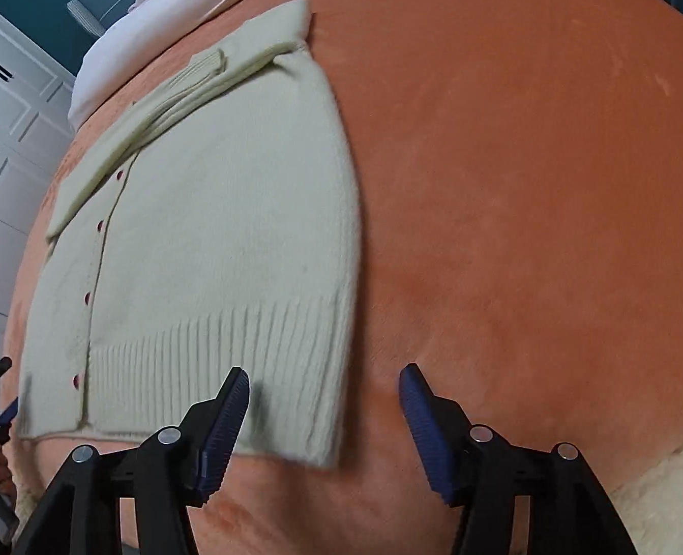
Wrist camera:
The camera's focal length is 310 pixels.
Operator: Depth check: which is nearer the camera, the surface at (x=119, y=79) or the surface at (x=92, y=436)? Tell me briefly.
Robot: Should be the surface at (x=92, y=436).
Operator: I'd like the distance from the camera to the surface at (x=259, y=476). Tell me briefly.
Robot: Somewhere near 4.8 in.
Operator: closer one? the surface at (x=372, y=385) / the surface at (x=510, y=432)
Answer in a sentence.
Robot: Pretty sure it's the surface at (x=510, y=432).
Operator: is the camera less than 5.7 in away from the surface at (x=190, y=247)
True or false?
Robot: False.
